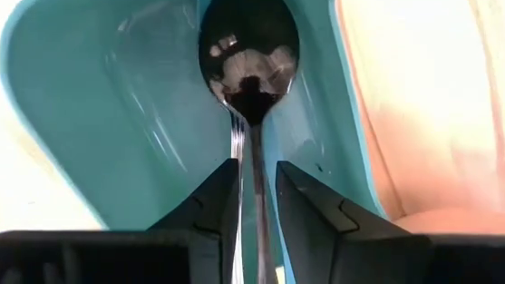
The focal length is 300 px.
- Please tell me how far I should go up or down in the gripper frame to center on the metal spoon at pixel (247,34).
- You'd move 0.047m up.
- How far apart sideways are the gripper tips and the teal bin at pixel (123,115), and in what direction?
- Roughly 0.060m to the left.
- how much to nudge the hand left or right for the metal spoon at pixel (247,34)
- Maybe 0.004m to the left.
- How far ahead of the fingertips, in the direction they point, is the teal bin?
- 0.033m forward.
